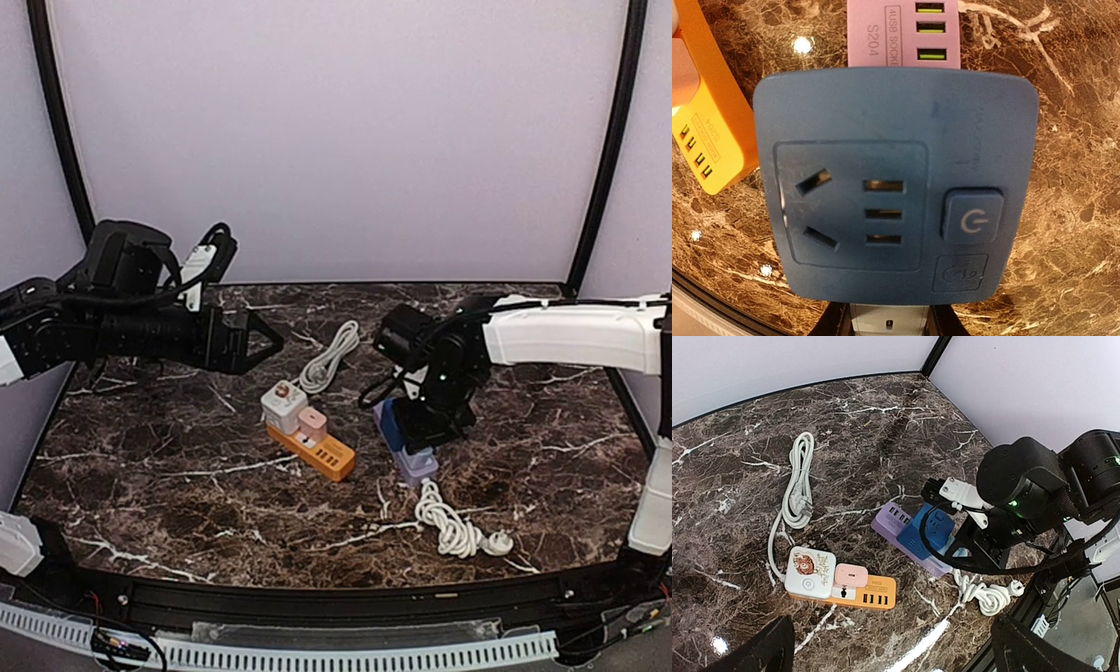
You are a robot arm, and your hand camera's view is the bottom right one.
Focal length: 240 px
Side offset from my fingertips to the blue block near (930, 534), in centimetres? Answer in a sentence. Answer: The sideways correction needed to align the end effector with the blue block near (930, 534) is 5.5 centimetres to the right.
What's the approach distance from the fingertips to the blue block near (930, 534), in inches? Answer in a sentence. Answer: The blue block near (930, 534) lies ahead of the gripper tips, along the gripper axis, by 9.3 inches.
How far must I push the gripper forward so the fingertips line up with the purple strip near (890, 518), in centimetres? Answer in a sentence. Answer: For the fingertips to be even with the purple strip near (890, 518), the arm must advance 29.8 centimetres.
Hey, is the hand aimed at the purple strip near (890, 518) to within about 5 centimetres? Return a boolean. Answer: False
